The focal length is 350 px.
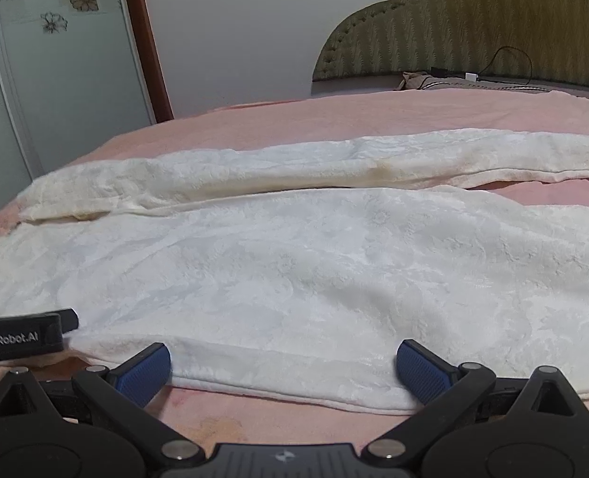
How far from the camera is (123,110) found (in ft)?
5.03

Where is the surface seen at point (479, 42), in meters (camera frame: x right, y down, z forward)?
(0.753, -0.826, 1.141)

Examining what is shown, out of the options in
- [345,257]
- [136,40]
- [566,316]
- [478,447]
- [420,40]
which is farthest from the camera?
[136,40]

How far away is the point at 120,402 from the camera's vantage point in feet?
0.22

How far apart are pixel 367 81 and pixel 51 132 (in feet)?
4.29

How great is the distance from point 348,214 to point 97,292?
0.17 m

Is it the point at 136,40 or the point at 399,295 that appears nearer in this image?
the point at 399,295

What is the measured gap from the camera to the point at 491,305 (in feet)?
0.46

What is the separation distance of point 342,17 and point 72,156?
1.27 meters

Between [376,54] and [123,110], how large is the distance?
1209 millimetres

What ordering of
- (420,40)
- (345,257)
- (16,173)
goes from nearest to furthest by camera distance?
(345,257)
(16,173)
(420,40)

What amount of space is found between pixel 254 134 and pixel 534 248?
1.498 feet

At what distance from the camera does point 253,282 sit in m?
0.18

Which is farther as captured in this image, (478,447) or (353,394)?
(353,394)

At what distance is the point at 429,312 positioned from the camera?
0.14 metres

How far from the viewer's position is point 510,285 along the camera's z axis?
0.15m

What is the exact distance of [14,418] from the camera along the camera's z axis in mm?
49

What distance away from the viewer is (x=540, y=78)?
111.0 cm

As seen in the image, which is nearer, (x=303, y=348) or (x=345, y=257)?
(x=303, y=348)

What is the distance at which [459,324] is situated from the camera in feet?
0.44

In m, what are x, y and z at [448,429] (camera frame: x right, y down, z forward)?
(0.033, 0.040, 0.062)

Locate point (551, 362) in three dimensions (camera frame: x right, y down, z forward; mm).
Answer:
(100, 45, 103)

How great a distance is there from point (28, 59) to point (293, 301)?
142.8 centimetres
